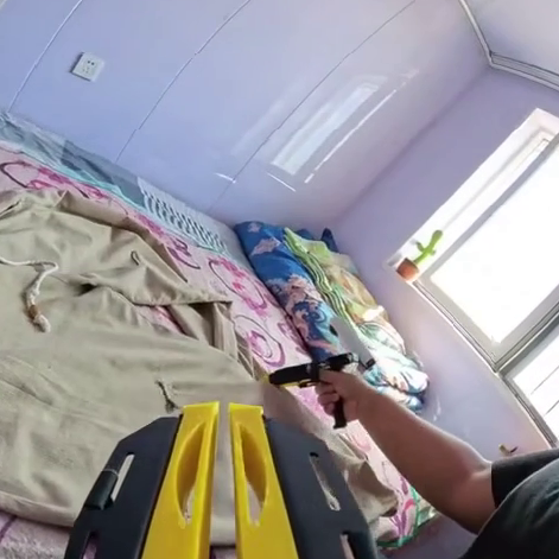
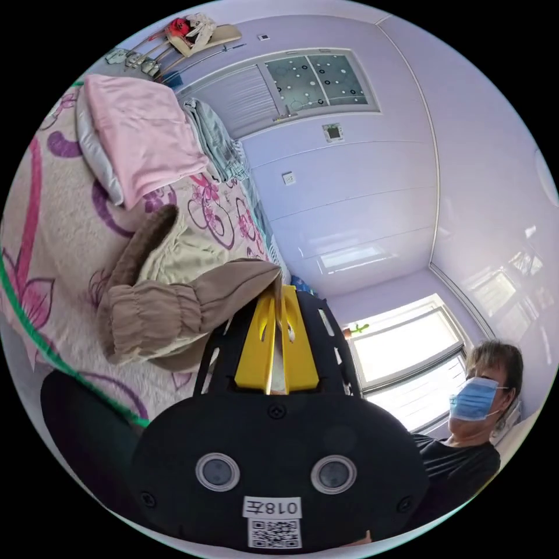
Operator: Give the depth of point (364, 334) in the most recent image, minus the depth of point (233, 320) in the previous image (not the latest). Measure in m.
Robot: 0.93 meters
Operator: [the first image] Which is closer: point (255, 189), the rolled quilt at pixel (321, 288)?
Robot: The rolled quilt at pixel (321, 288)
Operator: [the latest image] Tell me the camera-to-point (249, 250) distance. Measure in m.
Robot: 0.75 meters
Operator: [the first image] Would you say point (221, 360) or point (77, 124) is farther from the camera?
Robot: Point (77, 124)
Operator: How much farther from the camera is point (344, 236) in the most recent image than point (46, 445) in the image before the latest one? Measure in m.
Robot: 1.46 meters
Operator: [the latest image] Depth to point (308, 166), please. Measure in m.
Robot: 1.23 meters
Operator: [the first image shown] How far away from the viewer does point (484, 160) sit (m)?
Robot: 1.72 meters
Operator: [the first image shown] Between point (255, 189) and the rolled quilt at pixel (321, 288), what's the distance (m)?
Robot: 0.76 meters
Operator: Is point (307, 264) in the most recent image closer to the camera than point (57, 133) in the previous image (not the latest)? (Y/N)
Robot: N
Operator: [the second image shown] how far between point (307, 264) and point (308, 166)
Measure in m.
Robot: 1.05 meters
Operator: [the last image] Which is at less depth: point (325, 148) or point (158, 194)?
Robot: Point (158, 194)
